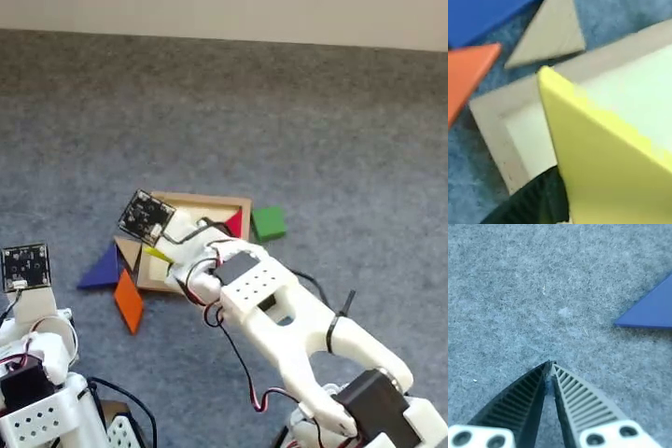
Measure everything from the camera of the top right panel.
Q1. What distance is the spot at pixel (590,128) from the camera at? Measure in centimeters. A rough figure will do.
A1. roughly 10 centimeters

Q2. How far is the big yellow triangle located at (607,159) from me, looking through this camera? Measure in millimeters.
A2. roughly 103 millimeters

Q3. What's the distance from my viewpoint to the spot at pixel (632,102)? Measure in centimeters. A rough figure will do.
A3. roughly 16 centimeters

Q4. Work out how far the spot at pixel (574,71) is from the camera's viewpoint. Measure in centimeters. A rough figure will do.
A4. roughly 15 centimeters

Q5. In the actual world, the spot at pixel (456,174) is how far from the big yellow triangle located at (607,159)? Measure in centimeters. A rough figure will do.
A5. roughly 7 centimeters

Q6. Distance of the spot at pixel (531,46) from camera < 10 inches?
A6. yes

